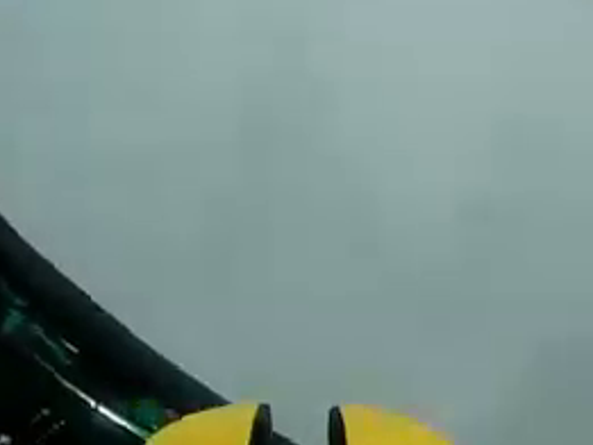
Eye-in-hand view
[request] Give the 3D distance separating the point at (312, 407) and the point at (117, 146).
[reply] 43.4 centimeters
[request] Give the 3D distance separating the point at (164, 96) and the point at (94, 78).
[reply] 11.5 centimeters
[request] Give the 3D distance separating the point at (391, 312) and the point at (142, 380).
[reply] 35.3 centimeters
